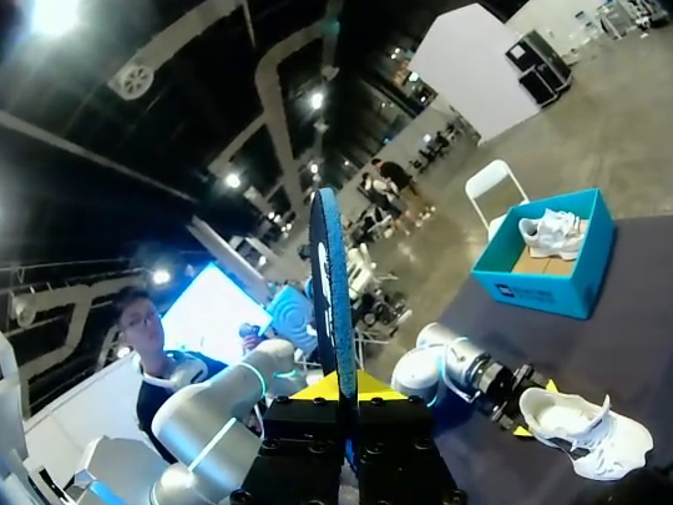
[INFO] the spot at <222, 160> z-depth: 5591 millimetres
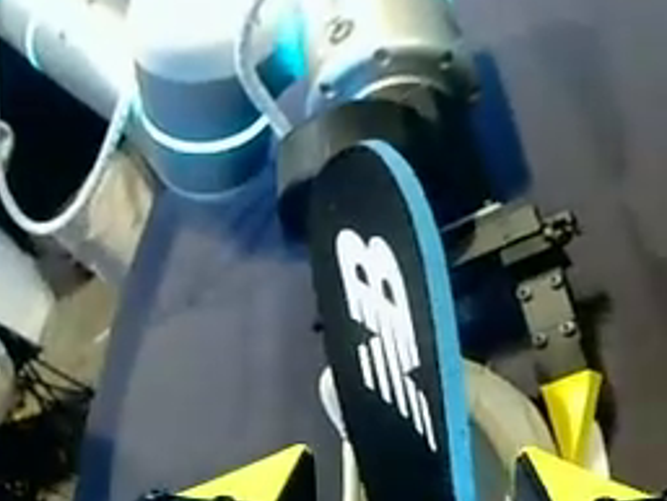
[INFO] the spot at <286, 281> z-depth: 417 millimetres
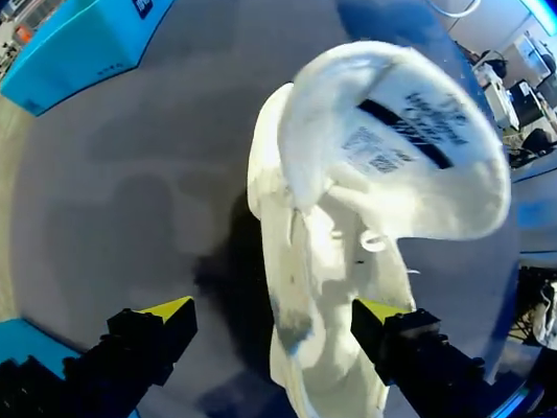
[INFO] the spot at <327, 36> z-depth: 246 millimetres
